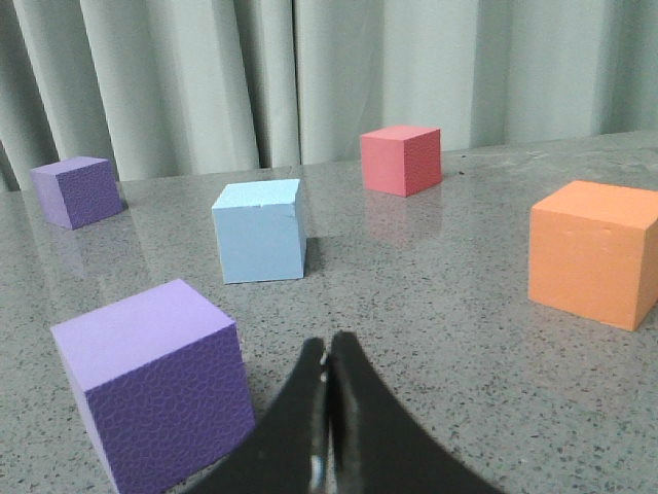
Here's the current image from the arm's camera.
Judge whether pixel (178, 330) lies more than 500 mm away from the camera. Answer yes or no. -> No
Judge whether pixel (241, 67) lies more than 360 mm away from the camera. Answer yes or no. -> Yes
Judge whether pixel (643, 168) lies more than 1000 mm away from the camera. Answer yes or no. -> No
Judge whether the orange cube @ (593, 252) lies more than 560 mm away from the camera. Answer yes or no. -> No
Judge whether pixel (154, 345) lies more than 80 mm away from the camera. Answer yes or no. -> Yes
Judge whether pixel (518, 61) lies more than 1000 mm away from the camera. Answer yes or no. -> No
